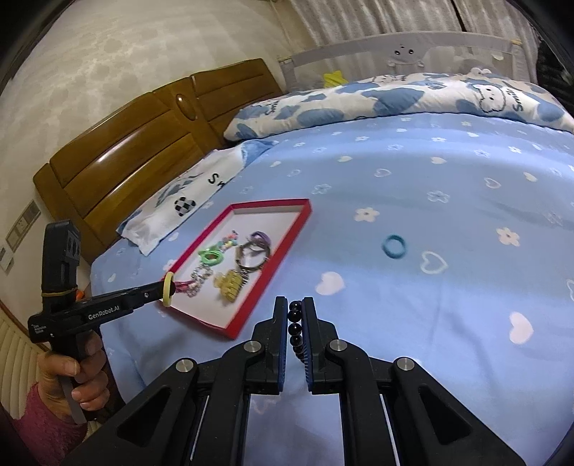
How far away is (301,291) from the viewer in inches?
11.04

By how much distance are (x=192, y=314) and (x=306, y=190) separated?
0.349m

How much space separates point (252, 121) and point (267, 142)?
326 millimetres

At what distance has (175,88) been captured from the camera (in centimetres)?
86.2

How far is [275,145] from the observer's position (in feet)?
2.920

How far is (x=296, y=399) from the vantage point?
0.566 feet

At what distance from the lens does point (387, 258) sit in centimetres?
27.3

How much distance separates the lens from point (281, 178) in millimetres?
592

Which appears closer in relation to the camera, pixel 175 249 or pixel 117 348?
pixel 117 348

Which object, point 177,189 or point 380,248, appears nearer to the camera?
point 380,248

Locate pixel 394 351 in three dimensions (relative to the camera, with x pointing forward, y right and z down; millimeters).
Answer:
(181, 100, 103)

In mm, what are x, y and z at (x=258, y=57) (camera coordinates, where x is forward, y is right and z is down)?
(1290, -268, -1519)

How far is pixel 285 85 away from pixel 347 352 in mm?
1966

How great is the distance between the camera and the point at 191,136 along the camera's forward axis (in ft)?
3.259

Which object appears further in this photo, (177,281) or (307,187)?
(307,187)

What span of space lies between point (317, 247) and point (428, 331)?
20.4 centimetres

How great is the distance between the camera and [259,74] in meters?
1.296
